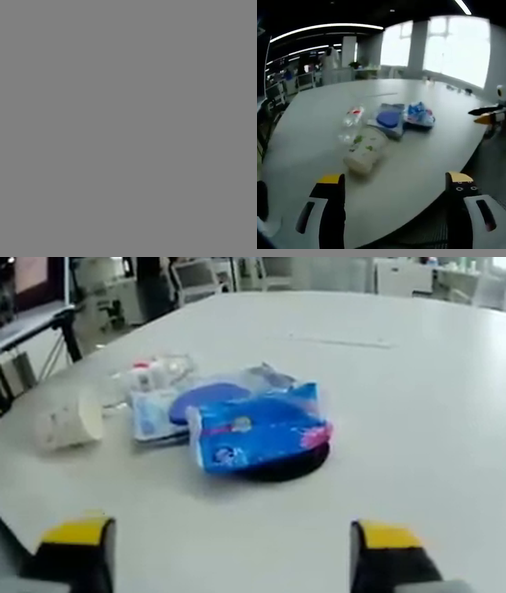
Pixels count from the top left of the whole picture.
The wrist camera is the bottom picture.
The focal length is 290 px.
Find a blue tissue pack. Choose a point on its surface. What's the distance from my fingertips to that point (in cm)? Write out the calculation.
Where the fingertips would meet: at (251, 515), depth: about 12.8 cm
Blue tissue pack: at (257, 432), depth: about 27.6 cm
Ahead = object depth - fingertip depth = 27.6 - 12.8 = 14.8 cm
Right of the fingertips: about 1.7 cm
Down from the fingertips: about -2.1 cm
Distance = sqrt(ahead^2 + right^2 + down^2) = sqrt(14.8^2 + 1.7^2 + (-2.1)^2) = 15.0 cm
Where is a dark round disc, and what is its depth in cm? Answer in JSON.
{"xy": [296, 464], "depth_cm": 26.1}
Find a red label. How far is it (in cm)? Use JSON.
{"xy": [142, 363], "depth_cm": 42.8}
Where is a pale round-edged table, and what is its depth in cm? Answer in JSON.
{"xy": [464, 421], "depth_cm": 27.6}
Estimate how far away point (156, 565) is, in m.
0.196
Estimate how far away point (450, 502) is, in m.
0.190
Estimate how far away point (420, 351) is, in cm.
47.1
